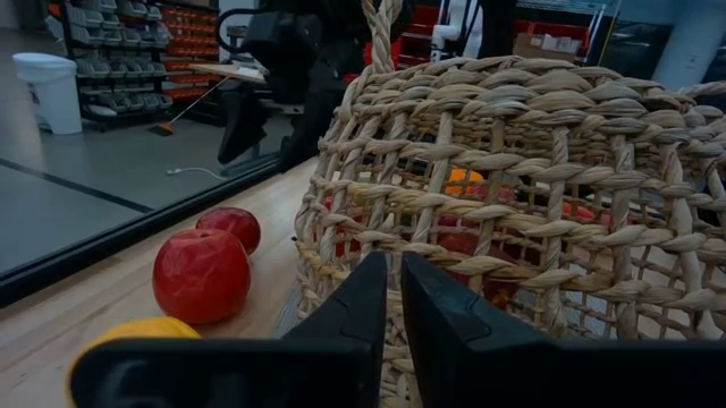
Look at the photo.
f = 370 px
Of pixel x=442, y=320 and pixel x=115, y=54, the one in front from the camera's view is pixel x=442, y=320.
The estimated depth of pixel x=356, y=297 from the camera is 0.075m.
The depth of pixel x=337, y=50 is 0.369m.
